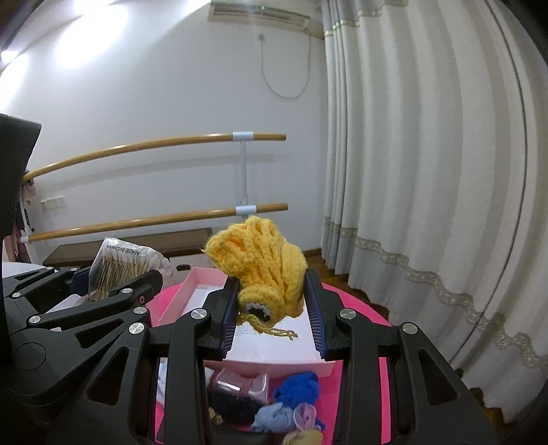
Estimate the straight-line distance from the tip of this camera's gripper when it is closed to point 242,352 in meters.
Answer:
0.267

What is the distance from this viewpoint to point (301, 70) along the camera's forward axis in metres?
1.482

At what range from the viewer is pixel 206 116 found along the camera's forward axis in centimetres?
139.0

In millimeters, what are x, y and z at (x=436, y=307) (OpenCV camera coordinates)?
(870, 451, 781)

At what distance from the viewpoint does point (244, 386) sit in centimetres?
21.5

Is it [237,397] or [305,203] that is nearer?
[237,397]

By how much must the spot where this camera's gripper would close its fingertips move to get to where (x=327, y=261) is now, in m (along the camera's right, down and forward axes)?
(0.497, 0.314, 1.644)

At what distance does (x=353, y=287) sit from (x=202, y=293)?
51.78 inches

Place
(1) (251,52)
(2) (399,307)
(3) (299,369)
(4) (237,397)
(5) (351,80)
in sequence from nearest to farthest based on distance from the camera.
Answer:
(4) (237,397), (3) (299,369), (2) (399,307), (5) (351,80), (1) (251,52)

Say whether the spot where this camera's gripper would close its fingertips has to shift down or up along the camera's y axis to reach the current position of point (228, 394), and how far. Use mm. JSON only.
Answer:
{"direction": "down", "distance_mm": 186}

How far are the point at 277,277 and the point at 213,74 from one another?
1.703 m

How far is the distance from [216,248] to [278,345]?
301mm

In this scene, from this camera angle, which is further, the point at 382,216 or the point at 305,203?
the point at 305,203

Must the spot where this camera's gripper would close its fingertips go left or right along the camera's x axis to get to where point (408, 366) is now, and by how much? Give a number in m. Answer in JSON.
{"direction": "right", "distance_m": 0.044}

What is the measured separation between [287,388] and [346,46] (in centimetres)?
177.0

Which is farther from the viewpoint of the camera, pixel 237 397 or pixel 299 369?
pixel 299 369

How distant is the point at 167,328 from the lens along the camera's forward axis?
0.230 ft

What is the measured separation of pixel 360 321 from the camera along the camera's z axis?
71 mm

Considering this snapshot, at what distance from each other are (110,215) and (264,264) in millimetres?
1770

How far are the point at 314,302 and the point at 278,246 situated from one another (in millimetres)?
38

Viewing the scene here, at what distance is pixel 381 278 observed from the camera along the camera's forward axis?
1192 millimetres

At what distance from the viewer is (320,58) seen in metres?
1.483

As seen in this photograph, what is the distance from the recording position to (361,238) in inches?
53.18

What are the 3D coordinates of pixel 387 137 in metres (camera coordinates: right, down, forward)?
(0.708, -0.502, 1.071)

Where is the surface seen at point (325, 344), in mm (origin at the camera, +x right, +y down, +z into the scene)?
(21, 45, 67)

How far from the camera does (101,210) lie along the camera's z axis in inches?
51.40

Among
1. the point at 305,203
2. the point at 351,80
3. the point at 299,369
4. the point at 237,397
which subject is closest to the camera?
the point at 237,397
